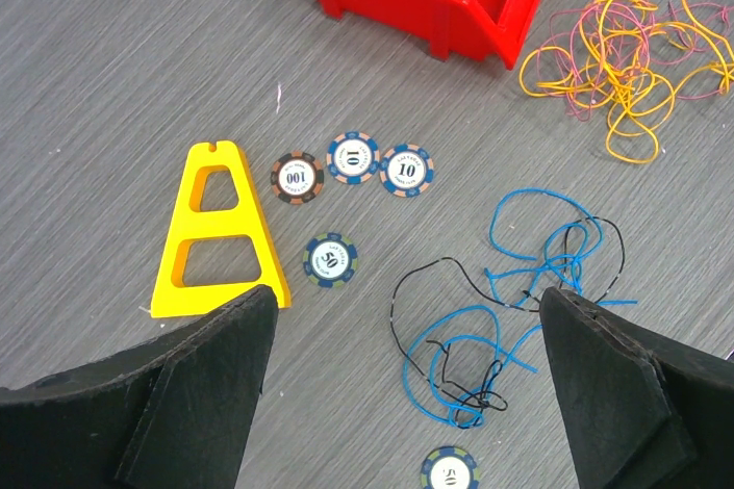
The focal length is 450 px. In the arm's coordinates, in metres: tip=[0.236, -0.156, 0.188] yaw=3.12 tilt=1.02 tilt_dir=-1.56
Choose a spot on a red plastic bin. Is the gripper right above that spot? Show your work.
Red plastic bin: pixel (474, 21)
Going straight down, the gripper lands at: (428, 303)
Gap right in the picture ≈ 0.030 m
Gap up in the picture ≈ 0.172 m
Picture right, in the arm's axes = (cos(yaw), sin(yaw)) = (cos(3.12), sin(3.12)) = (-1.000, 0.022)
Picture up, in the arm's axes = (-sin(yaw), cos(yaw)) = (-0.022, -1.000)
Move = gap right · picture right + gap up · picture up = 0.030 · (-1.000, 0.022) + 0.172 · (-0.022, -1.000) = (-0.034, -0.171) m
New position = tip + move = (0.236, -0.156) + (-0.034, -0.171) = (0.202, -0.327) m
Length of the move = √((-0.034)² + (-0.171)²) = 0.174 m
Lined up (within 0.02 m)? 0.174 ≥ 0.02, so no
